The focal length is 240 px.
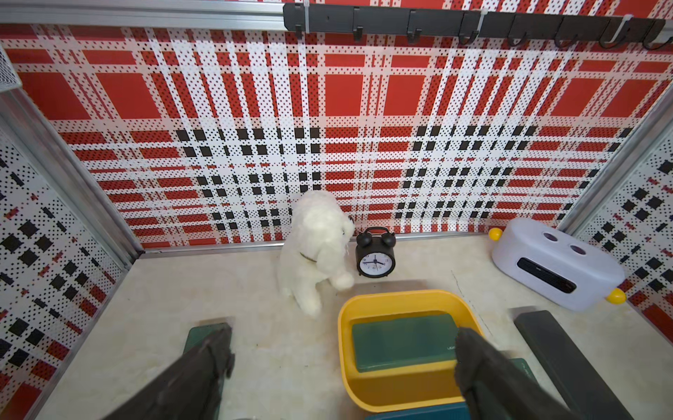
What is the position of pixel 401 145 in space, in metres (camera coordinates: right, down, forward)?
(0.137, -0.128, 0.523)

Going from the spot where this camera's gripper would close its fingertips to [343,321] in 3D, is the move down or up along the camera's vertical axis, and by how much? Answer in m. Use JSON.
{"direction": "down", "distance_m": 0.140}

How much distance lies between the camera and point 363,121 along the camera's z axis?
18.80 inches

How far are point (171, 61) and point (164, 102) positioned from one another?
71 millimetres

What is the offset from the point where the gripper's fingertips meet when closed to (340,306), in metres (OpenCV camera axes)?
(0.002, 0.144, 0.398)

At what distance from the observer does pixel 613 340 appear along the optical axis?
18.15 inches

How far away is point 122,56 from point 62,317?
18.28 inches

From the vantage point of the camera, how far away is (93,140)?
43.6 cm

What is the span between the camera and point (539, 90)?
0.47 m

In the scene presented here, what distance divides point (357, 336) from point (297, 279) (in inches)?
5.65

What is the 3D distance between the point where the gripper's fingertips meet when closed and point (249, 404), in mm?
391

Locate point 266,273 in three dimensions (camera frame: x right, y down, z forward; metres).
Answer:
(-0.169, 0.144, 0.548)

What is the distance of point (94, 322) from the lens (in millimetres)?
500

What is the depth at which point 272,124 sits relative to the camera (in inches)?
18.06

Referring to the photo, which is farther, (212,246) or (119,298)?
(212,246)

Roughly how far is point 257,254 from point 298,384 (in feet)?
0.95

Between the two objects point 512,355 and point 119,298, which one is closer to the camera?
point 512,355

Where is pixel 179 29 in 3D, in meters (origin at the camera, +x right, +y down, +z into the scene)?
(-0.238, -0.247, 0.350)

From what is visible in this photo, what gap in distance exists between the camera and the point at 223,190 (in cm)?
54.5

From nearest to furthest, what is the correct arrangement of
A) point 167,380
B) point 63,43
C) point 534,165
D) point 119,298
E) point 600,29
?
point 167,380
point 63,43
point 600,29
point 119,298
point 534,165

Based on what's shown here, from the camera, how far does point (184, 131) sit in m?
0.45

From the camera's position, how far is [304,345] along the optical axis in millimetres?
436

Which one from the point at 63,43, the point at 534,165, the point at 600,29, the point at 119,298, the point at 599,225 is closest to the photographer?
the point at 63,43

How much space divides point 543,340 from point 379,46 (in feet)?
1.89

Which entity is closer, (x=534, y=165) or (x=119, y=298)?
(x=119, y=298)

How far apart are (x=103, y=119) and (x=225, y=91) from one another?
22.3 cm

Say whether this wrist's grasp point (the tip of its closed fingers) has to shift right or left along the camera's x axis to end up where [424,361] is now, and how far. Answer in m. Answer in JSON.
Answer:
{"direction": "right", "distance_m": 0.142}
